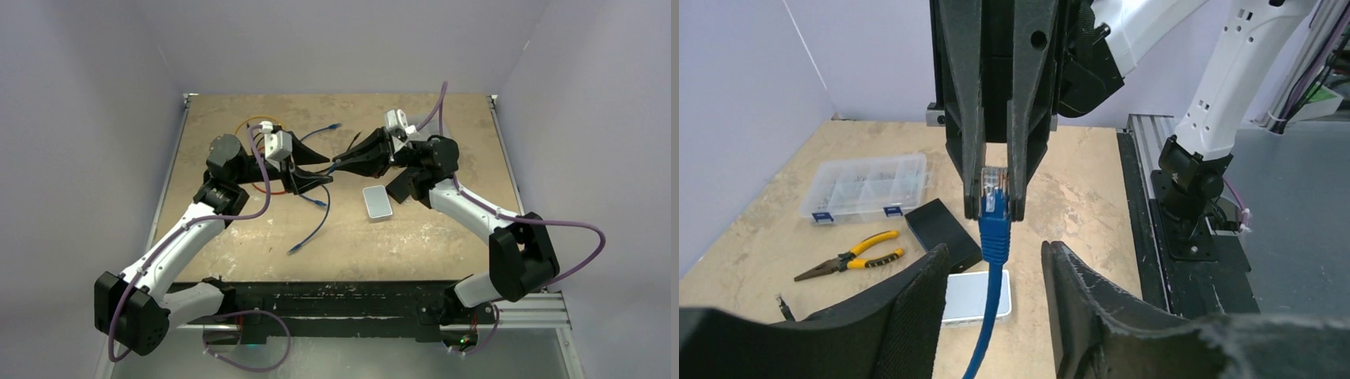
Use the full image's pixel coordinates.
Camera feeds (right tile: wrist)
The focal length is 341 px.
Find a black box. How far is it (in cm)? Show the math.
Pixel: (937, 225)
Opposite edges: (927, 251), (959, 223)
Size in pixels = sqrt((959 - 927)**2 + (251 - 223)**2) = 43 px
Actual size ~ 6.7 cm
Distance = focal length * actual size / size in pixels = 341 * 6.7 / 43 = 53.1 cm
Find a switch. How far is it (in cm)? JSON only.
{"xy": [961, 296], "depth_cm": 46.3}
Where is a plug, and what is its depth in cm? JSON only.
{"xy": [993, 189], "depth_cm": 13.9}
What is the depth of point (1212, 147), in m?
0.444
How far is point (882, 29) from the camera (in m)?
0.701
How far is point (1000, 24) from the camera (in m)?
0.158
